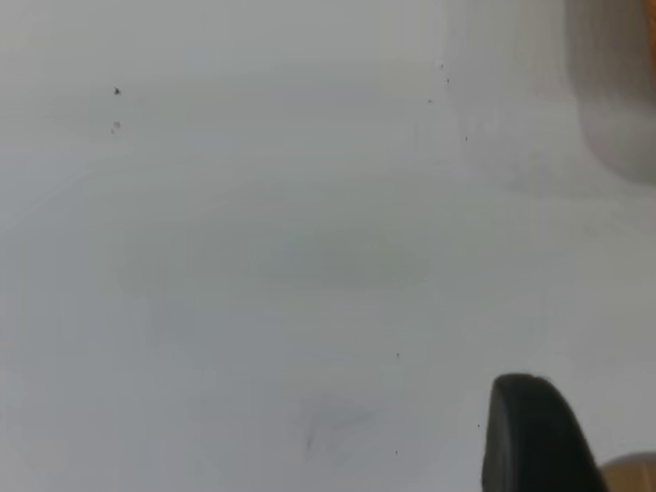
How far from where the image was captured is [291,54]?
0.500 meters

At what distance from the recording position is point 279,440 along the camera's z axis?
0.420 meters

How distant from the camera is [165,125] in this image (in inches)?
19.01

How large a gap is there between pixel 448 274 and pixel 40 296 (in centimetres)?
19.7

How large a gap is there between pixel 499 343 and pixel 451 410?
0.131 feet

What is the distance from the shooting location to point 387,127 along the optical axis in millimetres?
483

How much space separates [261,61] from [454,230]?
0.457 feet

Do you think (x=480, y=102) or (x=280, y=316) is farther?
(x=480, y=102)

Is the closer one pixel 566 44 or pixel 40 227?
pixel 40 227

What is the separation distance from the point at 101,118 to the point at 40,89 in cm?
3.8

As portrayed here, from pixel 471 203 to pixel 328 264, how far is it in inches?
3.09

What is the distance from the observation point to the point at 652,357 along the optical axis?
0.438 meters

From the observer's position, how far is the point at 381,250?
45.6 centimetres

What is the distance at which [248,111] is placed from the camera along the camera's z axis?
1.596ft

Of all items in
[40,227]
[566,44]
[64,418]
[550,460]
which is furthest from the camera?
[566,44]

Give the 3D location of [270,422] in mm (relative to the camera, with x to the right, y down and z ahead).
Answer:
(-26, 80, 423)

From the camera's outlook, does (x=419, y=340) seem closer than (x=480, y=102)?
Yes

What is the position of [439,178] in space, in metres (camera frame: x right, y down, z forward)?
(0.056, -0.034, 0.472)

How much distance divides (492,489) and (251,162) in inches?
14.45

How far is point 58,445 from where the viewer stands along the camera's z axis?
419mm

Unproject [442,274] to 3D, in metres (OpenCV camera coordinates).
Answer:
(0.055, 0.014, 0.451)

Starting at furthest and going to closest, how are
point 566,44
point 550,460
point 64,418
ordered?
1. point 566,44
2. point 64,418
3. point 550,460

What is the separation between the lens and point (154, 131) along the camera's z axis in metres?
0.481
